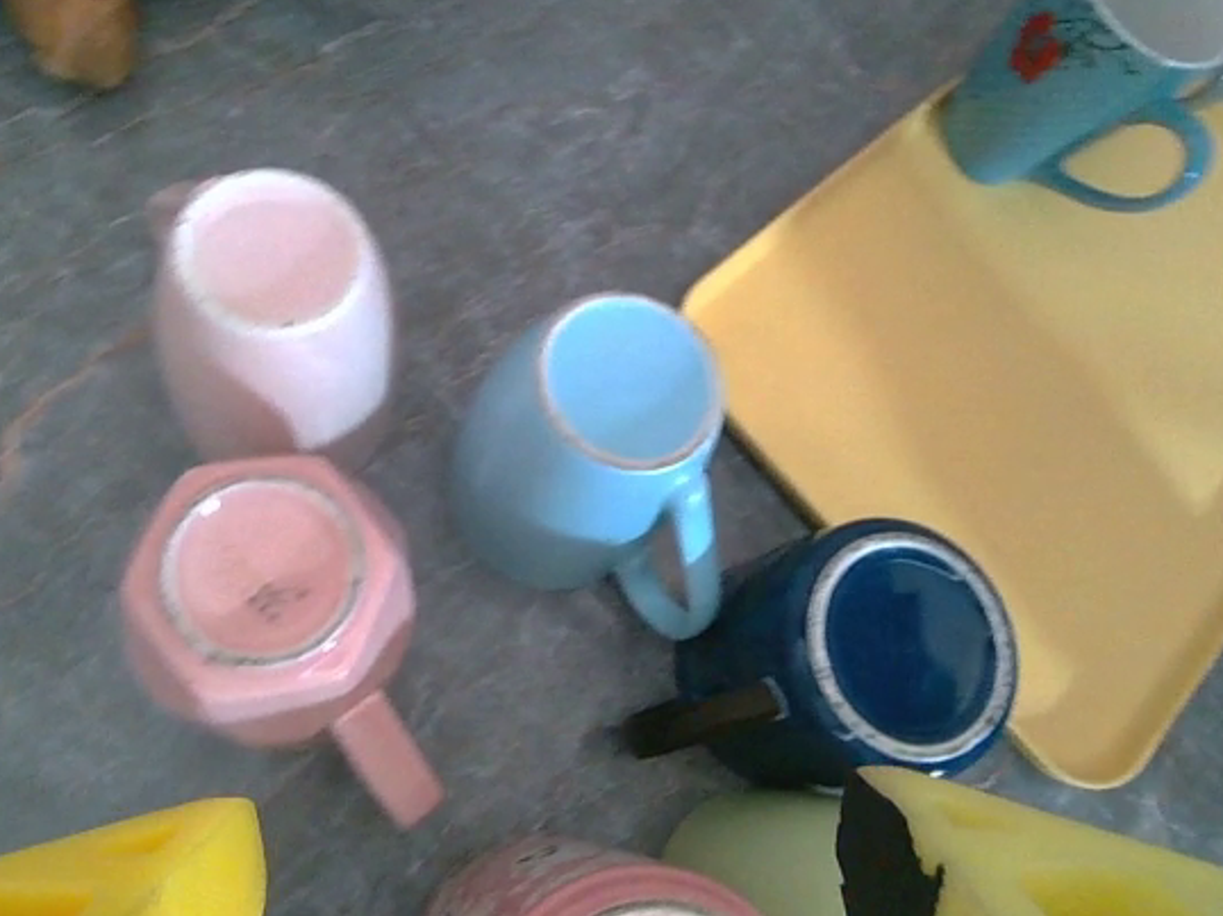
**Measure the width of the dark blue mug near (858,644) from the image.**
The dark blue mug near (858,644) is roughly 7.9 centimetres across.

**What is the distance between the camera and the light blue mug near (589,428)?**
Looking through the camera, the light blue mug near (589,428) is about 25.1 centimetres away.

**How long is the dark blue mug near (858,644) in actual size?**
The estimated length of the dark blue mug near (858,644) is 11.2 centimetres.

